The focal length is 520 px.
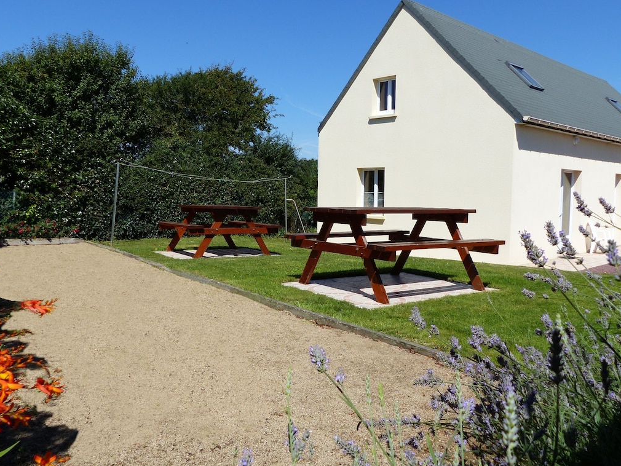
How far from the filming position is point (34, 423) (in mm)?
3081

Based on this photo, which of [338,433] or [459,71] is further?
[459,71]

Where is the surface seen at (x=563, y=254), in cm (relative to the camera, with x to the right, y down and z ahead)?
(111, 10, 226)

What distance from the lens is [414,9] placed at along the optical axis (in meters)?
12.0

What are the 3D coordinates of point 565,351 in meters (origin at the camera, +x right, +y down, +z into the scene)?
(1.01, 0.47, 2.05)

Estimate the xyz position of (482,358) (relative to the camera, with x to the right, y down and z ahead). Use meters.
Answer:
(0.76, 0.55, 2.29)

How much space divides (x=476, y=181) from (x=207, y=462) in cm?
944

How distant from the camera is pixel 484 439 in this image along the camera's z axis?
2158 mm

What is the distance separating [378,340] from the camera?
4.95m

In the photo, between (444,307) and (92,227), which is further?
(92,227)

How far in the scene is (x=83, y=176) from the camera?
13.3 meters

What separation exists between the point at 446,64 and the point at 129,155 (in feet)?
32.9

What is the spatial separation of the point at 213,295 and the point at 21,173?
8.18 meters

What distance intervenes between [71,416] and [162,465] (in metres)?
0.93

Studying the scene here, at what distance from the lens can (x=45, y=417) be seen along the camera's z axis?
125 inches

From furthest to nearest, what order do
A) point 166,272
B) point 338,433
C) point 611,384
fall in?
point 166,272, point 338,433, point 611,384

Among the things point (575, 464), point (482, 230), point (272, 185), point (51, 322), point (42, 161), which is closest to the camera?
point (575, 464)

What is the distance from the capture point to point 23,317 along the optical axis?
5474 mm

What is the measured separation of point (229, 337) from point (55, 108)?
13.2 m

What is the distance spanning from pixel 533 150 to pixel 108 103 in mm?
12944

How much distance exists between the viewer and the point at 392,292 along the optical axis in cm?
712

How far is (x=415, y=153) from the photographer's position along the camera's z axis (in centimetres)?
1212

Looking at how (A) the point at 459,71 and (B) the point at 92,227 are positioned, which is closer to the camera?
(A) the point at 459,71
